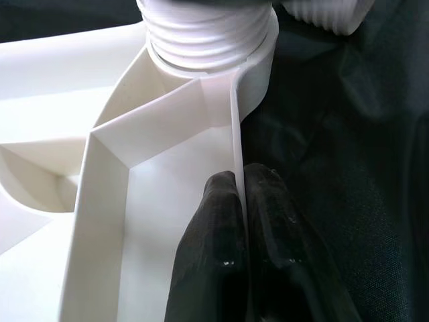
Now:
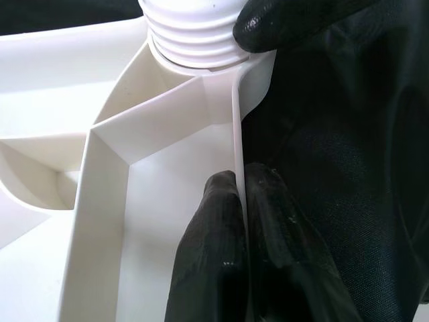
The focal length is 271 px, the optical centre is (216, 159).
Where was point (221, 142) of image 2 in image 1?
[221, 147]
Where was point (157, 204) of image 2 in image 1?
[155, 208]
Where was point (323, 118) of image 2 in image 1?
[324, 125]
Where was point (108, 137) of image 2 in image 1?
[108, 141]
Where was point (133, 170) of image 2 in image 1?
[133, 173]
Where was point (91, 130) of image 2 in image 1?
[91, 133]
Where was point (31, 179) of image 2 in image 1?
[30, 180]
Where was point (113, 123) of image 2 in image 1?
[113, 125]
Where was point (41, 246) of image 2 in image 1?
[38, 248]
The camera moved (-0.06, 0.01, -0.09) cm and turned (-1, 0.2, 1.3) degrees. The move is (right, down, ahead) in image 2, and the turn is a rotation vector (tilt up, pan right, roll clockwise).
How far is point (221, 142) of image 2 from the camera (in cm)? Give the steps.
Same point in image 1: (221, 147)
Lens distortion: small
With the camera's turn undone = (221, 147) rotated by (1, -0.2, -1.3) degrees = (220, 142)
Parallax in x = 220 − 221 = -1 px, too small to triangulate
Depth by eye ≈ 14.1 cm
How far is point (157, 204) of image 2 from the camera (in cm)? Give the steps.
Same point in image 1: (155, 208)
Lens distortion: small
With the camera's turn undone = (155, 208) rotated by (1, -0.2, -1.3) degrees = (155, 205)
Parallax in x = 155 − 157 = -2 px, too small to triangulate
Depth by eye ≈ 13.5 cm
